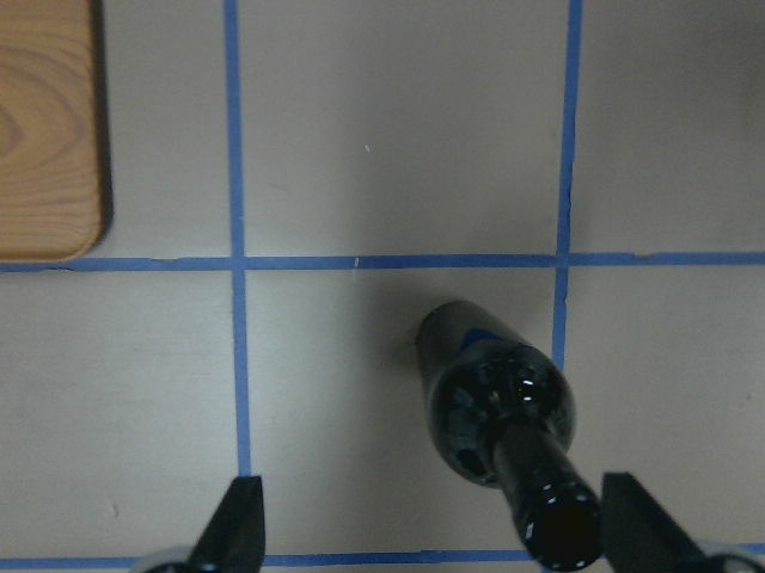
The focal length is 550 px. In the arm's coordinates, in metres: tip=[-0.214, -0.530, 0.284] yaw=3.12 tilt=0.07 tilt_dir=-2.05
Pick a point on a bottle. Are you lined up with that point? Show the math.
Bottle: at (500, 414)
Spot straight below the gripper: (393, 340)
Offset right in the picture ≈ 0.044 m
Offset up in the picture ≈ -0.009 m
Picture right, in the arm's axes = (cos(yaw), sin(yaw)) = (cos(3.12), sin(3.12)) = (-1.000, 0.022)
Picture up, in the arm's axes = (-sin(yaw), cos(yaw)) = (-0.022, -1.000)
Move = offset right × picture right + offset up × picture up = 0.044 × (-1.000, 0.022) + (-0.009) × (-0.022, -1.000) = (-0.044, 0.010) m
Goal = tip + move = (-0.214, -0.530) + (-0.044, 0.010) = (-0.258, -0.520) m
Distance to move = √((-0.044)² + 0.010²) = 0.045 m
Lined up (within 0.02 m)? 0.045 ≥ 0.02, so no
